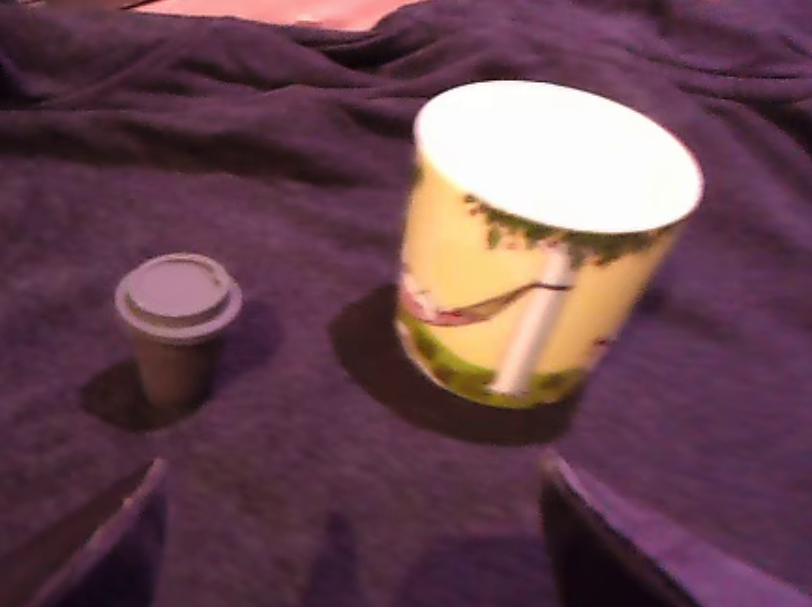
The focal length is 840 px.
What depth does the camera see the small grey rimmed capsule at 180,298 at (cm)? 24.3 cm
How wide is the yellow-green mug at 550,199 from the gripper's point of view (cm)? 7.5 cm
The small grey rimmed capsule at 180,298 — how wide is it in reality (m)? 0.031 m
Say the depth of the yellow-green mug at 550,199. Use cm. 23.4 cm
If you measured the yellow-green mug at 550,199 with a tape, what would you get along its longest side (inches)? 4.1 in
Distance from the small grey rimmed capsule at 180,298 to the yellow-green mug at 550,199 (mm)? 108 mm
